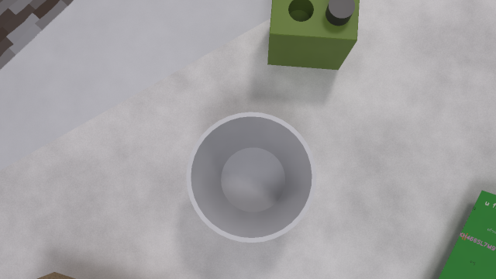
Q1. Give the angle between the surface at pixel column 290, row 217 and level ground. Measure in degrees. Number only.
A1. 80

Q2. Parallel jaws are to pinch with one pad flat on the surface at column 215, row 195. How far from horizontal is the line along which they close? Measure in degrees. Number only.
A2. 10

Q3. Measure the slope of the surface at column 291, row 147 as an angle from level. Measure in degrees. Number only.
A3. 80

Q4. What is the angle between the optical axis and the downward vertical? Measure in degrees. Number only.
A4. 7

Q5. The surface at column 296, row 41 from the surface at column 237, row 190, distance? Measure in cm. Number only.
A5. 12.9

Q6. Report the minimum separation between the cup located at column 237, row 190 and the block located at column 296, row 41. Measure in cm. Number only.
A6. 5.9

